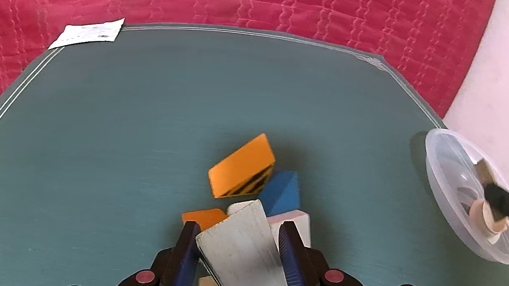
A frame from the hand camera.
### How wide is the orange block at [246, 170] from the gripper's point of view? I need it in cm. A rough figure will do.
4 cm.

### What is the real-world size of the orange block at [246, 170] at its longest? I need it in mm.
58 mm.

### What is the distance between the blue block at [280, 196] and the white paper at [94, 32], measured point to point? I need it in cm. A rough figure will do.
48 cm.

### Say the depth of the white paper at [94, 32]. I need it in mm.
400 mm.

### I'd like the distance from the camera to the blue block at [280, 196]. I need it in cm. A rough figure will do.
17 cm.

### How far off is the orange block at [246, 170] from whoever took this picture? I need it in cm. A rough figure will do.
19 cm.

